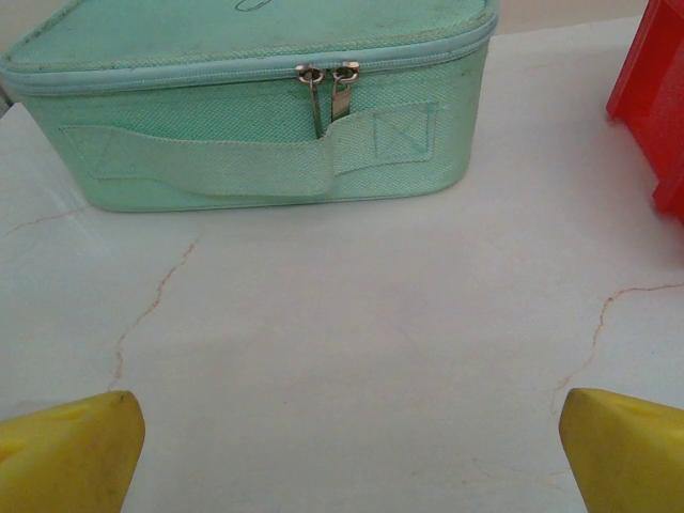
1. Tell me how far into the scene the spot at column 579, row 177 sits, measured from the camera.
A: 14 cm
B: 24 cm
B
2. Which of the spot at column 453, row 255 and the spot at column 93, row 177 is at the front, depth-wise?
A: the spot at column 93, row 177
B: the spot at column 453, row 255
B
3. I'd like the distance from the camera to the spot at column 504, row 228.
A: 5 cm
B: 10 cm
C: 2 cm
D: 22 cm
D
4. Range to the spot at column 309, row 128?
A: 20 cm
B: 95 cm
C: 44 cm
A
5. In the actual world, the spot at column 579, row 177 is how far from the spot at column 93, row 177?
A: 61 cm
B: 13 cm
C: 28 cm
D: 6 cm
C
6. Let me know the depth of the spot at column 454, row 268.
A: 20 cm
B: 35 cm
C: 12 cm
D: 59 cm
A
